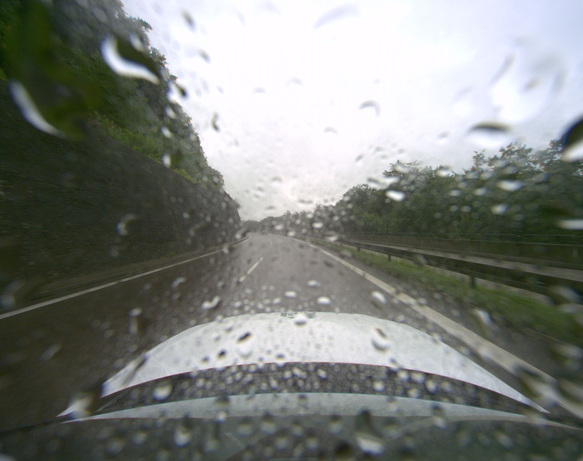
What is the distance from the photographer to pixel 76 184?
8.08 metres

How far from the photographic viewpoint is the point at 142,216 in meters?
11.3

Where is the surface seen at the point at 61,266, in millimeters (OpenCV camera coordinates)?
(-7242, 1125, 6742)

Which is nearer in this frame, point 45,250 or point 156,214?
point 45,250

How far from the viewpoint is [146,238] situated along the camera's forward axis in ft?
36.5

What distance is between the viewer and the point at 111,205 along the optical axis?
948 cm

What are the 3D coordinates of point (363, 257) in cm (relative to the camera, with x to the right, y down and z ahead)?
(311, 127, 1001)

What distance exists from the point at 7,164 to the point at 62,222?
1.91 meters

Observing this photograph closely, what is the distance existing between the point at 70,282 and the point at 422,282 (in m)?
10.1

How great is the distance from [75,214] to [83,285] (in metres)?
2.85

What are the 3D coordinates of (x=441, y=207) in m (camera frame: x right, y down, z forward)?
(14.97, -2.17, 22.40)

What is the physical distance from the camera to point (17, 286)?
556 cm

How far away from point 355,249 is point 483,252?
7.54m

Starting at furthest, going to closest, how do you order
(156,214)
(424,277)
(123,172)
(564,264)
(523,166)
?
1. (523,166)
2. (156,214)
3. (123,172)
4. (564,264)
5. (424,277)

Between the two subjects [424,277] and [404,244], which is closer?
[424,277]

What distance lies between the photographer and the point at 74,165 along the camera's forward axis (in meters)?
8.27

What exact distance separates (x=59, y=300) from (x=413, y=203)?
3378 cm

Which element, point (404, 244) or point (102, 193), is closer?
point (102, 193)

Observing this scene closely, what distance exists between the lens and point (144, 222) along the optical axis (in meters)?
11.4

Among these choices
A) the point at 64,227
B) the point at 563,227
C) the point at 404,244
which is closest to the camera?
the point at 64,227

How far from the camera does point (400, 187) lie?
41.4 meters

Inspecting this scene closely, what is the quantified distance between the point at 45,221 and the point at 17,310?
3360 mm

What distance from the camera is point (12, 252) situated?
567 centimetres
